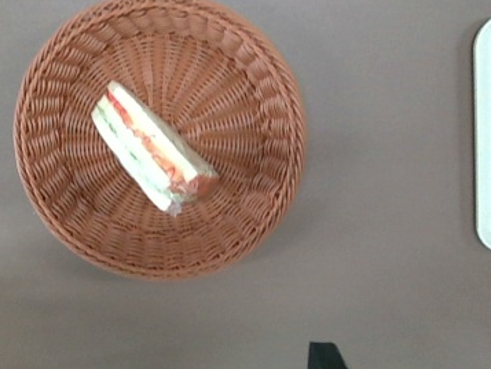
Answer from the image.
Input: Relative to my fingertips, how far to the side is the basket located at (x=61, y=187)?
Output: Left: 129 mm.
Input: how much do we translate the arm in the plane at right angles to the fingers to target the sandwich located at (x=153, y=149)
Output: Left: 25 mm, up: 24 mm.
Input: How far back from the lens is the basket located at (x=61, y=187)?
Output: 574 mm.
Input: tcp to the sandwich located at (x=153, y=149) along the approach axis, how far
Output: 344 mm.
